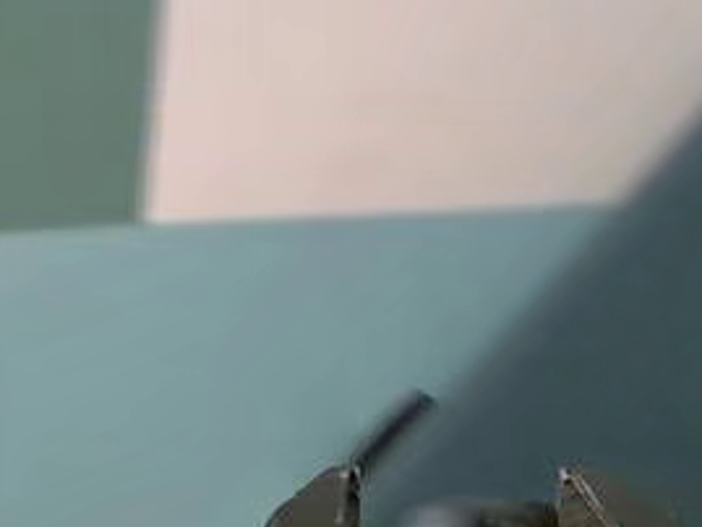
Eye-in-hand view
Along the camera's viewing axis, the surface at x=598, y=494 is 9.8 centimeters out.
From where the picture was taken, the surface at x=601, y=290 is about 88.4 centimeters away.
The range from the camera to the surface at x=314, y=486 is 9.7 centimeters.
From the viewpoint of this photo, the surface at x=619, y=254 is 89.1 centimeters away.
The camera is separated from the surface at x=601, y=249 by 89.7 centimeters.
From the look of it, the surface at x=484, y=395 is 86.5 centimeters from the camera.
